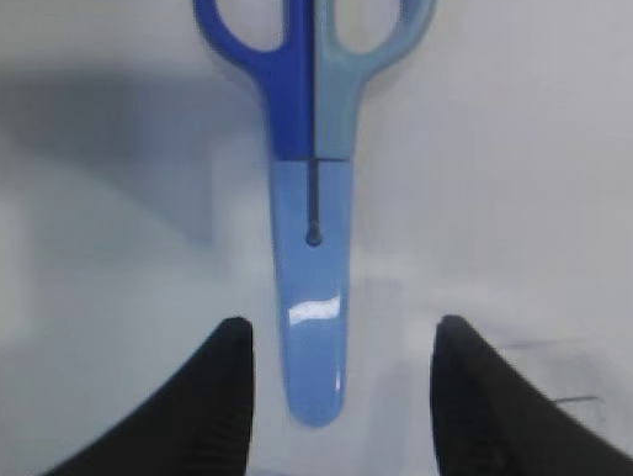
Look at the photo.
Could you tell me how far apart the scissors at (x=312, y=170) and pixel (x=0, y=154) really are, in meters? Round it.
0.08
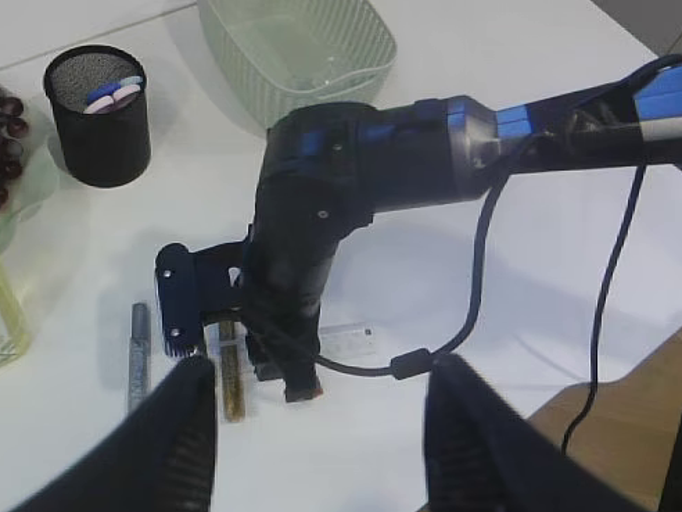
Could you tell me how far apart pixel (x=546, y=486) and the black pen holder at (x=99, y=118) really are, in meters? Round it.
0.54
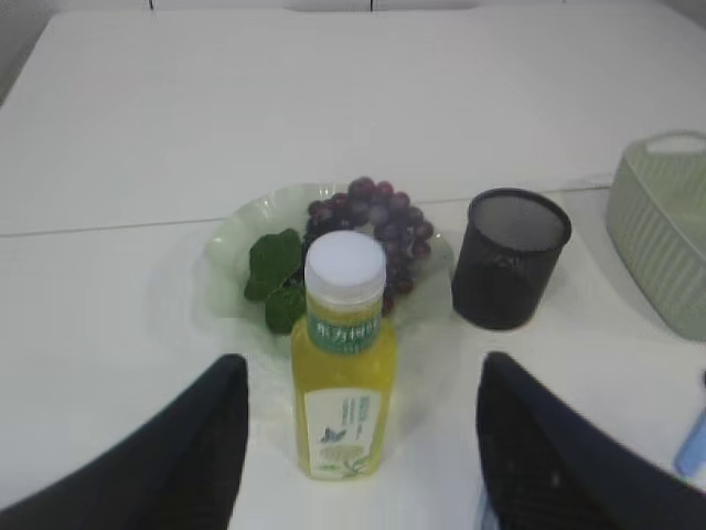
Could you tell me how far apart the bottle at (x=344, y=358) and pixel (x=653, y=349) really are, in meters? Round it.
0.33
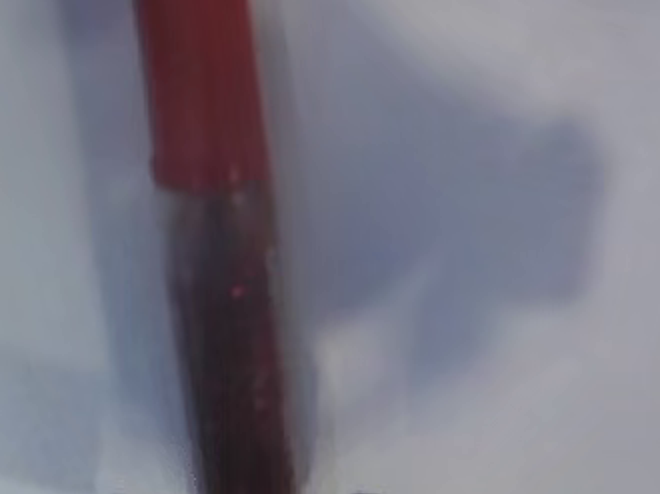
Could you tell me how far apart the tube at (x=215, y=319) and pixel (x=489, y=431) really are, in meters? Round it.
0.04
